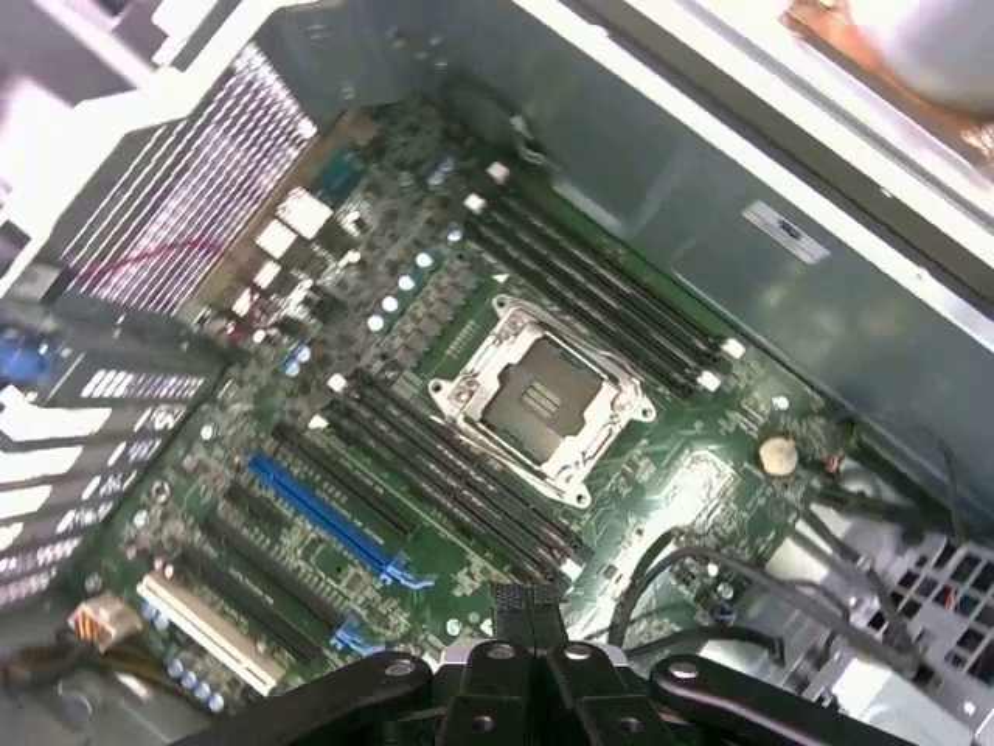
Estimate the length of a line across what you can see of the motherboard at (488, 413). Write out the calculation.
True size ≈ 30.9 cm
Edge pixels: (245, 703), (627, 248)
Apparent size = √((627 - 245)² + (703 - 248)²) = 594 px
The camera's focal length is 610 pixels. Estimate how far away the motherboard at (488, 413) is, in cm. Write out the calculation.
Depth = focal length · true size / apparent size = 610 · 30.9 / 594 = 31.7 cm
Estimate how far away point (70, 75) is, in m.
0.287
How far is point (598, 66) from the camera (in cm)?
17.9
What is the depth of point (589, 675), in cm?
9.5
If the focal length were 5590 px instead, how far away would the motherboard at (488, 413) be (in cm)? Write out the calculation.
Depth = focal length · true size / apparent size = 5590 · 30.9 / 594 = 290.8 cm
